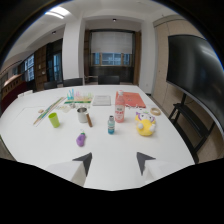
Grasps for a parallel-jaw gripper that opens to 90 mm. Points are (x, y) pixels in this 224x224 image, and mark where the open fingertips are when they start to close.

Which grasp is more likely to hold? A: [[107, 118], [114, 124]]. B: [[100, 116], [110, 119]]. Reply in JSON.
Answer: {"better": "A", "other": "finger_hits_object"}

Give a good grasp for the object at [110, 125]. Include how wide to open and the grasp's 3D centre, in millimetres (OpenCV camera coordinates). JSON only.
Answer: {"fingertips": [[106, 121], [116, 121]], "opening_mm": 56, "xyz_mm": [-3, 49, 468]}

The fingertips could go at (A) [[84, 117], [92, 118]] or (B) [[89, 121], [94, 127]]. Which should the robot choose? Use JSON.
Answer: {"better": "A", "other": "misses"}

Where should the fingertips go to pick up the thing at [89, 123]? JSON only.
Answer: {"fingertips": [[84, 119], [92, 116]]}

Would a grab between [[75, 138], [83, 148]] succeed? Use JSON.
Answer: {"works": true}

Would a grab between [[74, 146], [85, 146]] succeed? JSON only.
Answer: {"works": false, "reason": "slips"}

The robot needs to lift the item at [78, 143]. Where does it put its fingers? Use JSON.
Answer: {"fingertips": [[74, 140], [87, 141]]}

